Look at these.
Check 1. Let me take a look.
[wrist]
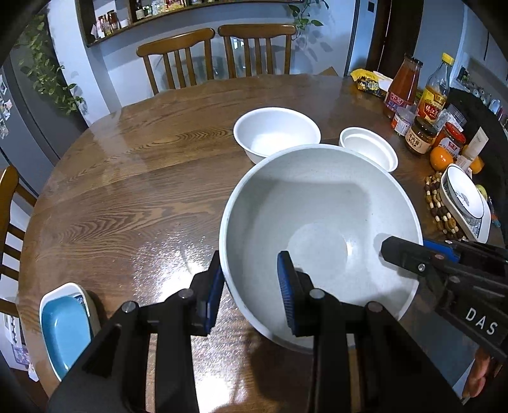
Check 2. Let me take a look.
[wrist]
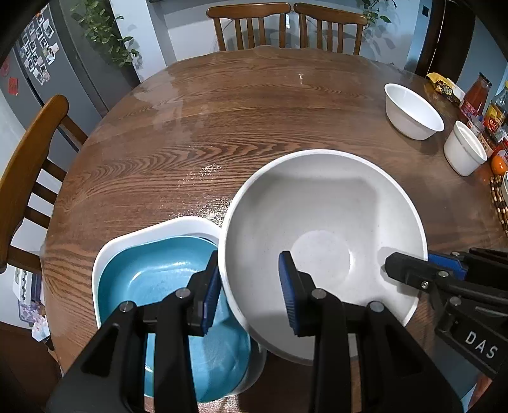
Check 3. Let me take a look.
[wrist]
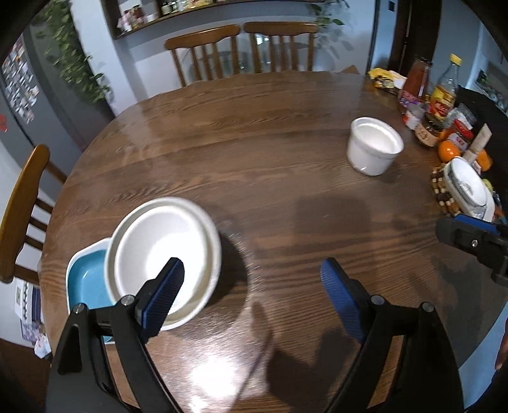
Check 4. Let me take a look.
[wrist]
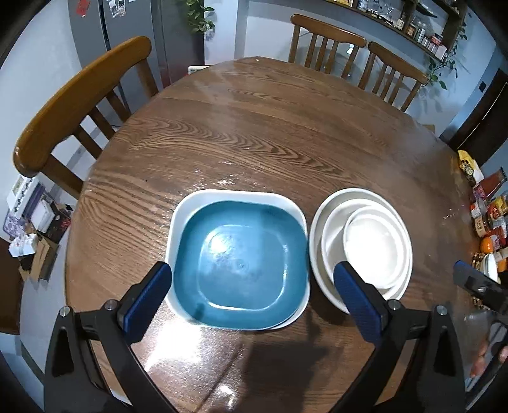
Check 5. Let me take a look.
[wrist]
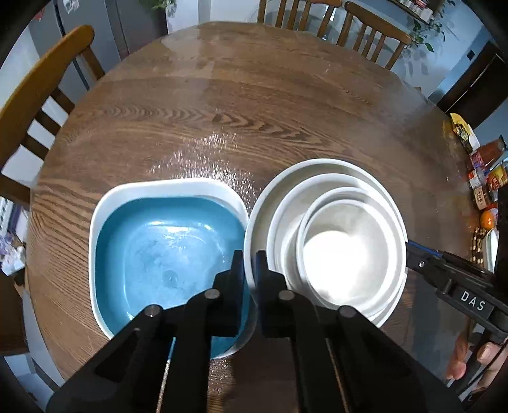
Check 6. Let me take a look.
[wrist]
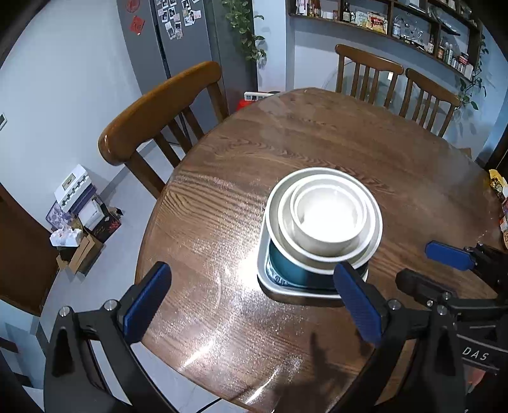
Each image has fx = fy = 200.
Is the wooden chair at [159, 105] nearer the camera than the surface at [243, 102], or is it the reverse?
The wooden chair at [159, 105].

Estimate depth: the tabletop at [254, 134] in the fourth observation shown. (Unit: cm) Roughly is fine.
Roughly 31 cm.

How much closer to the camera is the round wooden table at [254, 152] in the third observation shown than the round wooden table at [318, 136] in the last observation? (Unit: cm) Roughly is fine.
9 cm.

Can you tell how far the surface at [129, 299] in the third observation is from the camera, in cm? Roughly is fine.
Roughly 7 cm.

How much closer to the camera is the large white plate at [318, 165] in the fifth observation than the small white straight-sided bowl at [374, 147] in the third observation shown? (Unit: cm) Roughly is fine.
8 cm.

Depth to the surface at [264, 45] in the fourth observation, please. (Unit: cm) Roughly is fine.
Roughly 103 cm.

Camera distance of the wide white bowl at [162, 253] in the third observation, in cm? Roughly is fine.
Roughly 22 cm.

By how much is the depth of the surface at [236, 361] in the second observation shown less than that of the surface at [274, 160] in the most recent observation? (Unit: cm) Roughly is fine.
26 cm.

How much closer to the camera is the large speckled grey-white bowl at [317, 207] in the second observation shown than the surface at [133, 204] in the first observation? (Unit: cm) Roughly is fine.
9 cm.

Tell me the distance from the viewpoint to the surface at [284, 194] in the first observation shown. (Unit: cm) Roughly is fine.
Roughly 15 cm.

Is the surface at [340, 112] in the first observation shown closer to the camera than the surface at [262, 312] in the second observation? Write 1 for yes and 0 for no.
0

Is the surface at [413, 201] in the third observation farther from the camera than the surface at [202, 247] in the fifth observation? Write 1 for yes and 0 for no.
1

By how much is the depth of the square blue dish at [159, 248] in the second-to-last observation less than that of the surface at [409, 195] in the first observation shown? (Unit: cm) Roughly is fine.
10 cm.

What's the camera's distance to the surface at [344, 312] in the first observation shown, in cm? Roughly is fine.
Roughly 7 cm.

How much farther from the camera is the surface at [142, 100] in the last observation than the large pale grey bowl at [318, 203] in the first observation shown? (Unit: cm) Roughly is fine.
17 cm.

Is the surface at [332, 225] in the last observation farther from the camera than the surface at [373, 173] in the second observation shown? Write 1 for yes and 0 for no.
1

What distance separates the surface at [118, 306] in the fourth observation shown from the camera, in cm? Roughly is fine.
Roughly 6 cm.

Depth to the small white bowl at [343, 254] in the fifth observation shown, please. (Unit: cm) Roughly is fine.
Roughly 13 cm.

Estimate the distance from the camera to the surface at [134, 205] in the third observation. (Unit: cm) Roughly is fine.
Roughly 28 cm.

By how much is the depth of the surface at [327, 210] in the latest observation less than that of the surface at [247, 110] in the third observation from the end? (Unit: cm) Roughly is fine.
12 cm.

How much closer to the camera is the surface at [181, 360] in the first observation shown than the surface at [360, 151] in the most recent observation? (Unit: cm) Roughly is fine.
33 cm.

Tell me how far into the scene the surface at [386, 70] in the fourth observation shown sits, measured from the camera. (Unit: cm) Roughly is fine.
Roughly 77 cm.

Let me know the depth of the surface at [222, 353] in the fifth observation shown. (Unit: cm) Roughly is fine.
Roughly 11 cm.

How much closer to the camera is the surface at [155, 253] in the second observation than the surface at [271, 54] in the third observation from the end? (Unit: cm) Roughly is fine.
94 cm.

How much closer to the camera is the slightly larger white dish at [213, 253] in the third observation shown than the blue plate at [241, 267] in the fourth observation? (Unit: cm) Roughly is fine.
3 cm.

